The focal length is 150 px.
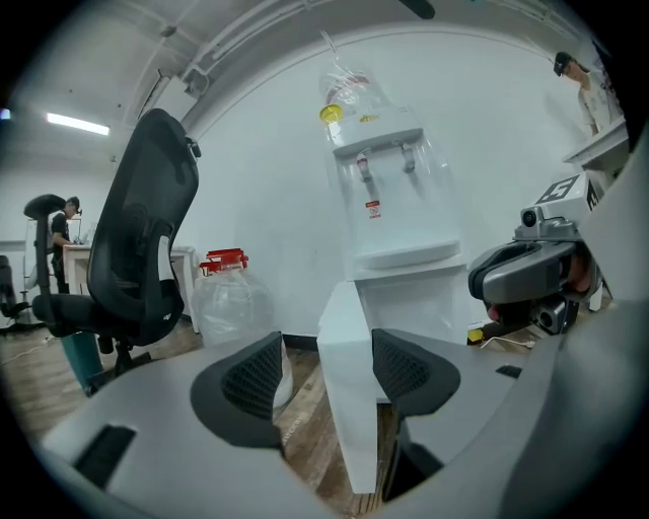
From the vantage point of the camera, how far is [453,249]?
26.7 centimetres

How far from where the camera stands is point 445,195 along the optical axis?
0.280 metres

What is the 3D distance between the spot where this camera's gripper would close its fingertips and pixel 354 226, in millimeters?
297

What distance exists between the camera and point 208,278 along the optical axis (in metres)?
0.392

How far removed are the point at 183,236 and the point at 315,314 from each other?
1.670 meters

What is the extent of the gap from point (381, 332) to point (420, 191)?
1.217 feet

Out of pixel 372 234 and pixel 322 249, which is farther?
pixel 322 249

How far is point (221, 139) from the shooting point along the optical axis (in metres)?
1.045

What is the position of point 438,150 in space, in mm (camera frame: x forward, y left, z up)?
(270, -270, 259)

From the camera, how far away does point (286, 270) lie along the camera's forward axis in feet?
2.579

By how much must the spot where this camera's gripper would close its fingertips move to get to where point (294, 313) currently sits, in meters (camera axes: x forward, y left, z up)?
(0.667, 0.172, -0.241)

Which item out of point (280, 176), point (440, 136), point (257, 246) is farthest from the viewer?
point (257, 246)

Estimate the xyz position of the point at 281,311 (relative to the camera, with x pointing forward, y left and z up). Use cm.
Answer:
(80.9, 24.5, -29.7)

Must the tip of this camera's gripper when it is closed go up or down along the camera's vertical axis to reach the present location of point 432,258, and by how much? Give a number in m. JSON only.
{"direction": "up", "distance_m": 0.052}

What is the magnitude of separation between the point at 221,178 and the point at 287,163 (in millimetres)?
675

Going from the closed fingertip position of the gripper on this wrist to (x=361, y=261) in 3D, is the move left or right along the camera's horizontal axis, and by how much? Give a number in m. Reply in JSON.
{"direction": "right", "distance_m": 0.073}

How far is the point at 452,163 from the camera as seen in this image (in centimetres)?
27.9

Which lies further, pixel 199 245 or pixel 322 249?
pixel 199 245

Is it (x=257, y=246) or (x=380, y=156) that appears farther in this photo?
(x=257, y=246)

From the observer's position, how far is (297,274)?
761 millimetres

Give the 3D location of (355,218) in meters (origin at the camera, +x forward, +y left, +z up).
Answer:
(0.370, -0.075, 0.100)

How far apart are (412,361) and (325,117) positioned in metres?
0.578

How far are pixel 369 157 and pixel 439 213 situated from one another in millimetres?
228

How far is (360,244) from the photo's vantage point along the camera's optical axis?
368 mm

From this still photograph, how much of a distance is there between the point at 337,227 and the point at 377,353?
315 mm

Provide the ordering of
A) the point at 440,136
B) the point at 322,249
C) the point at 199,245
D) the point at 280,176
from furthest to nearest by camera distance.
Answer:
the point at 199,245 → the point at 280,176 → the point at 322,249 → the point at 440,136

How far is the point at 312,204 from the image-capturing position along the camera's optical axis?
719 mm
